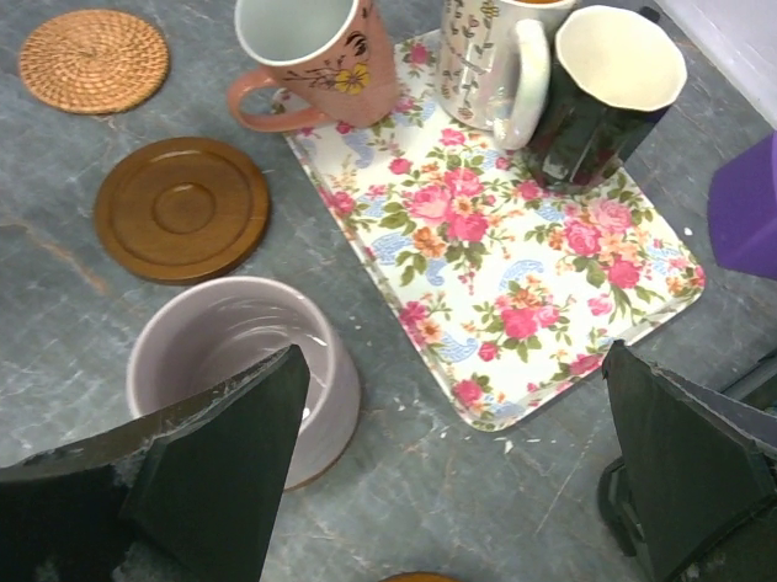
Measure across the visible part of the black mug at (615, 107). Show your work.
True size ~ 6.8 cm
Edges: (548, 89), (659, 119)
Size in pixels = sqrt((659 - 548)**2 + (119 - 89)**2) = 115 px
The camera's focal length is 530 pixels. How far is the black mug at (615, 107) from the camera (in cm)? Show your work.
Depth = focal length * true size / size in pixels = 530 * 6.8 / 115 = 31.3 cm
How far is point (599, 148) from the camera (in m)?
0.337
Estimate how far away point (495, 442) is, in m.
0.340
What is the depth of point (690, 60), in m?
0.493
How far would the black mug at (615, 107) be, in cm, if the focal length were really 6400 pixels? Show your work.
Depth = focal length * true size / size in pixels = 6400 * 6.8 / 115 = 378.4 cm
